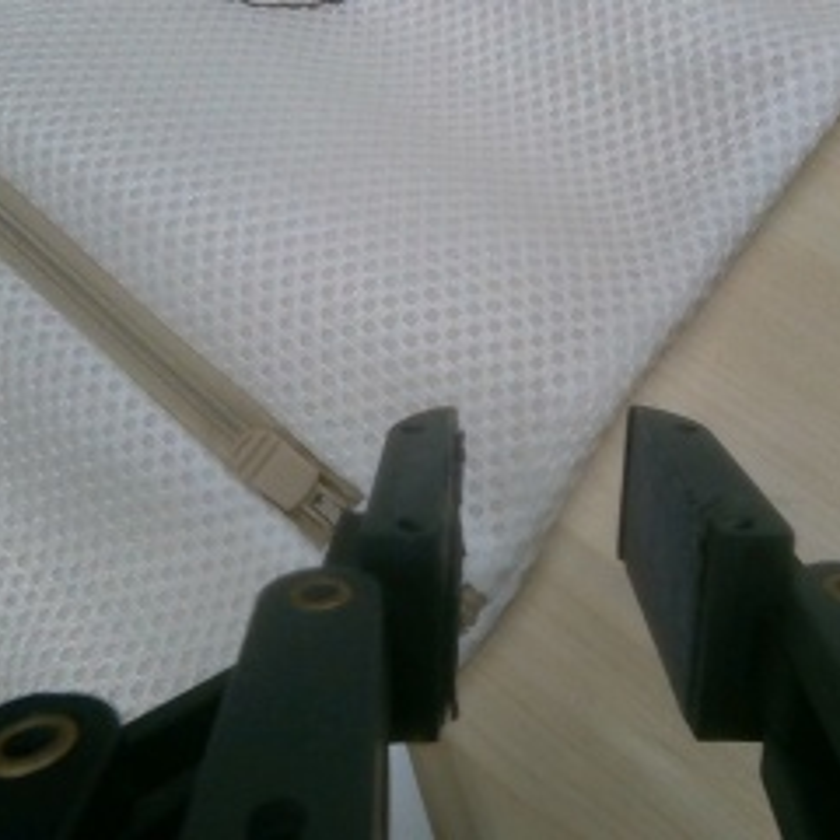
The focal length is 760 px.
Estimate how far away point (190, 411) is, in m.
0.15
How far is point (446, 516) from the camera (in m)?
0.08
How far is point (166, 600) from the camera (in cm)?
13.7
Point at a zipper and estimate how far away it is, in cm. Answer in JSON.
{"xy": [211, 407], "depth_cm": 15.1}
